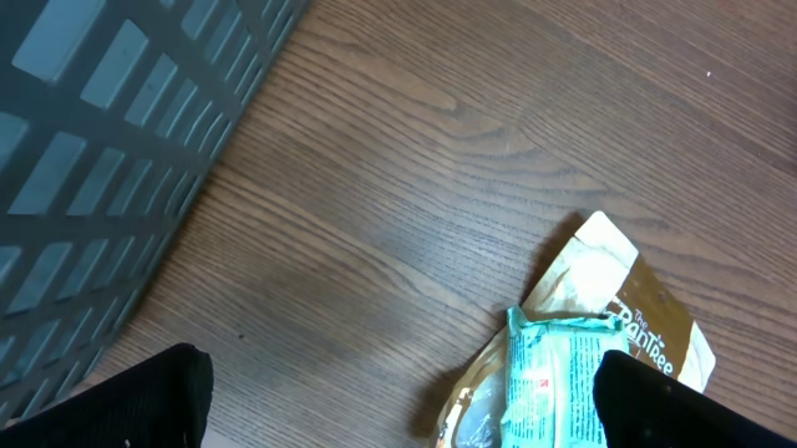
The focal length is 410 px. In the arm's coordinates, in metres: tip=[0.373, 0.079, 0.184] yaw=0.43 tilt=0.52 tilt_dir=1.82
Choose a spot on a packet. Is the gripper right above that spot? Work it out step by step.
Packet: at (599, 280)
Where the gripper would land: (370, 286)
Offset right in the picture ≈ 0.151 m
Offset up in the picture ≈ 0.007 m
Picture right, in the arm's axes = (cos(yaw), sin(yaw)) = (cos(0.43), sin(0.43)) = (0.909, 0.417)
Picture up, in the arm's axes = (-sin(yaw), cos(yaw)) = (-0.417, 0.909)
Move = offset right × picture right + offset up × picture up = 0.151 × (0.909, 0.417) + 0.007 × (-0.417, 0.909) = (0.134, 0.069) m
New position = tip + move = (0.373, 0.079) + (0.134, 0.069) = (0.507, 0.148) m
Length of the move = √(0.134² + 0.069²) = 0.151 m
Lined up (within 0.02 m)? 0.151 ≥ 0.02, so no
